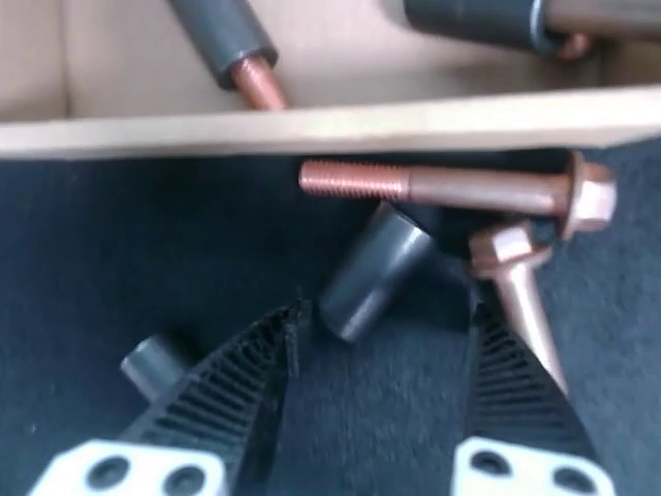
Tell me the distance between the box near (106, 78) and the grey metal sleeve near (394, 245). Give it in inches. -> about 3.9 inches
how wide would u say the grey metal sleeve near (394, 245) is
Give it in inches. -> about 0.6 inches
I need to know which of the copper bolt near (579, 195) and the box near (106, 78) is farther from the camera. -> the box
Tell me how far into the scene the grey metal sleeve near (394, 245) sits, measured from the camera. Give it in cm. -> about 12.1 centimeters
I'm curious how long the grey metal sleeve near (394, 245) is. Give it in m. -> about 0.037 meters
